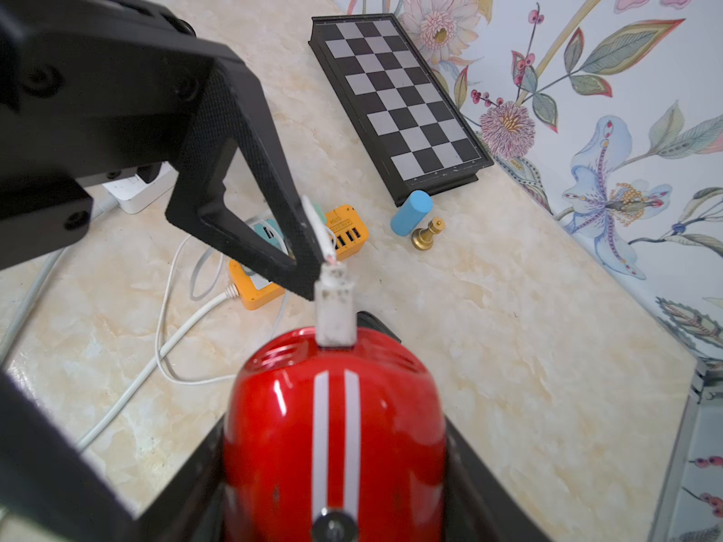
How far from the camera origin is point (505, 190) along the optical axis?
509 mm

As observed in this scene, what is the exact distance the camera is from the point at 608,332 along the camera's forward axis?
18.36 inches

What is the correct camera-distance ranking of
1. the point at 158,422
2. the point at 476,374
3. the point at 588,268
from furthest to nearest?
the point at 588,268
the point at 476,374
the point at 158,422

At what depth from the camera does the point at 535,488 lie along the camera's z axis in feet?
1.15

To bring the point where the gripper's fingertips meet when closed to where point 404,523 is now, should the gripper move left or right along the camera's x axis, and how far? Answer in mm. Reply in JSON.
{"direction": "right", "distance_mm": 19}

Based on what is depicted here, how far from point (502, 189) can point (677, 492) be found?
403 millimetres

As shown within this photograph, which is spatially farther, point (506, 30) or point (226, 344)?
point (506, 30)

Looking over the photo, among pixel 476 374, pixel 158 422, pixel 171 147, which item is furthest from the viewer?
pixel 476 374

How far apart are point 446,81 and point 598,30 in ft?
0.68

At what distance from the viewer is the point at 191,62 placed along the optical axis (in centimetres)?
8.3

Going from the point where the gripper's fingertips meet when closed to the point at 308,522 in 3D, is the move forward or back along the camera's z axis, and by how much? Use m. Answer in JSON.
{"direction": "back", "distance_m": 0.034}

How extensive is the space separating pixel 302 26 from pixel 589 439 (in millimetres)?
703

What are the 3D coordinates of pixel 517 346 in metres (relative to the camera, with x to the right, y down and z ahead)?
(0.193, 0.088, 0.409)

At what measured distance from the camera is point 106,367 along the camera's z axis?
0.26m

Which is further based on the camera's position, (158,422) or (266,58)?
(266,58)

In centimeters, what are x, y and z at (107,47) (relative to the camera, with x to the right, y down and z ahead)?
(-5.9, -4.8, 6.2)

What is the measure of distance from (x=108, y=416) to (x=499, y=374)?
405mm

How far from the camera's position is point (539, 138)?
0.50 meters

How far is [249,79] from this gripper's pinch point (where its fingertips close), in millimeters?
112

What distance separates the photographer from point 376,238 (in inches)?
15.74

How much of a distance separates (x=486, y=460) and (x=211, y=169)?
1.224 feet

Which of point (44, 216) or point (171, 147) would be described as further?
point (171, 147)

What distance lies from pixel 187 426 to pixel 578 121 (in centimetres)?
59.4

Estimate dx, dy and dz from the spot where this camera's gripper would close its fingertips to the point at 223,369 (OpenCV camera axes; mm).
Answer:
(-126, 42, 191)

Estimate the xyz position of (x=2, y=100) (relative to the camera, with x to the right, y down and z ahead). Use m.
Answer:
(-0.078, -0.035, 0.057)

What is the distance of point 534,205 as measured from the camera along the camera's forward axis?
1.697 ft

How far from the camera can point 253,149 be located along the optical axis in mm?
98
